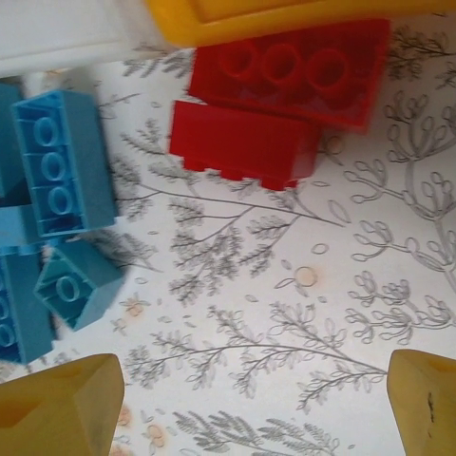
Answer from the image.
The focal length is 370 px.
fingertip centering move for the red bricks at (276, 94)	Right by 1 cm and up by 6 cm
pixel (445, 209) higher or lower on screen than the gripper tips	Higher
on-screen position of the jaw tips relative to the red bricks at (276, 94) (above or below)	Below
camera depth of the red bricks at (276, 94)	13 cm
